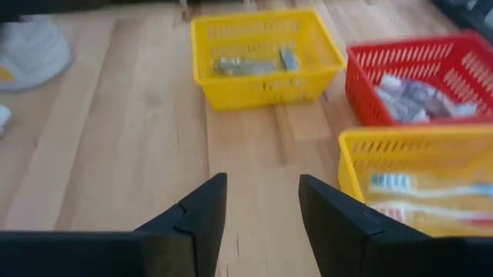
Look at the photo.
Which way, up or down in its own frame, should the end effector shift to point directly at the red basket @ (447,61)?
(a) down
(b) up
(b) up
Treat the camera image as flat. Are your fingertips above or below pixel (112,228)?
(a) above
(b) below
(a) above
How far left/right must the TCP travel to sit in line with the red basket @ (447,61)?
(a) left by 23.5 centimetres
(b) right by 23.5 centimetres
(b) right by 23.5 centimetres
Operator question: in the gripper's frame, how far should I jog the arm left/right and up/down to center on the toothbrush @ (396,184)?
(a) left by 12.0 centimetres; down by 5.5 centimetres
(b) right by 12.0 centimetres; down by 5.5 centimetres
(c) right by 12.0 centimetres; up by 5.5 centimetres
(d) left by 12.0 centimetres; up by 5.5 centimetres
(b) right by 12.0 centimetres; down by 5.5 centimetres
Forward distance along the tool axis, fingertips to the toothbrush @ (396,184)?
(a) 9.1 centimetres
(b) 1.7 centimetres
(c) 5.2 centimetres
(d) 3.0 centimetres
(a) 9.1 centimetres
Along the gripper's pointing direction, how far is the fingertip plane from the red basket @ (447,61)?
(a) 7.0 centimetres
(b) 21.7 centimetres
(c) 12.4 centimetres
(b) 21.7 centimetres
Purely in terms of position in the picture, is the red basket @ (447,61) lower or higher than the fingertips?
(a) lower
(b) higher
(b) higher
